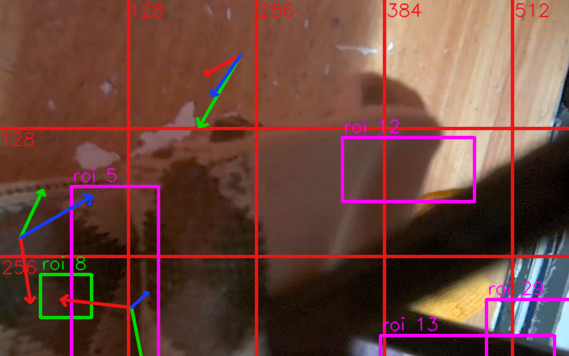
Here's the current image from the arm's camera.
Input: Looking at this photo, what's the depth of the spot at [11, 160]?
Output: ~0.071 m.
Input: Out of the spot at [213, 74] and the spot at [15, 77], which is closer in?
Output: The spot at [15, 77].
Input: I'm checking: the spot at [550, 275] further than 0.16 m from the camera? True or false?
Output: True.
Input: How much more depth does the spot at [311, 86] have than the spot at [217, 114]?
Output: ~0.022 m.
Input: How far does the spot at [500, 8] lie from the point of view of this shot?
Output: ~0.199 m.
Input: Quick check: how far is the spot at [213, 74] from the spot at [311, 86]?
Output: ~0.037 m.
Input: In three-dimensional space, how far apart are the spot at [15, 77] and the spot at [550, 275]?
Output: ~0.352 m.
